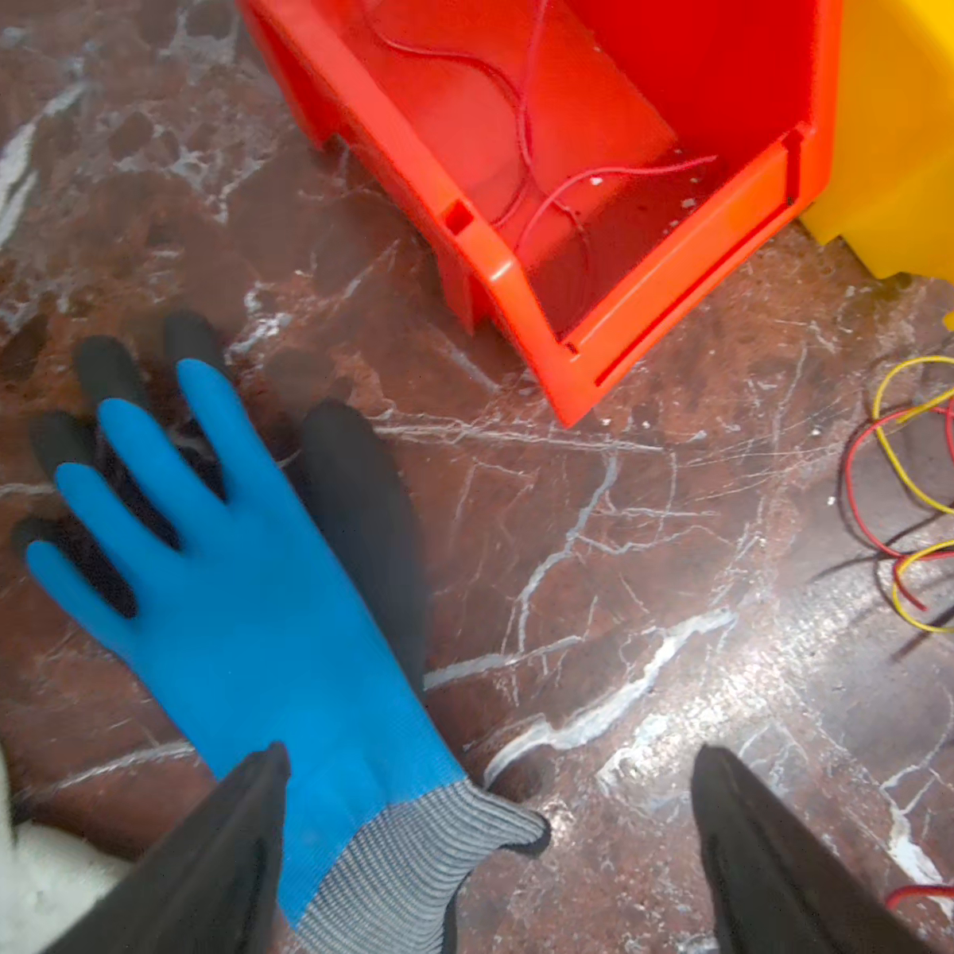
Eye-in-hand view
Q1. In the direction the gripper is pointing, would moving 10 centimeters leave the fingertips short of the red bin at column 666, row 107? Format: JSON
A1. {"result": true}

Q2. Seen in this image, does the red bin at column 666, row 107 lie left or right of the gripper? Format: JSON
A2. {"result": "right"}

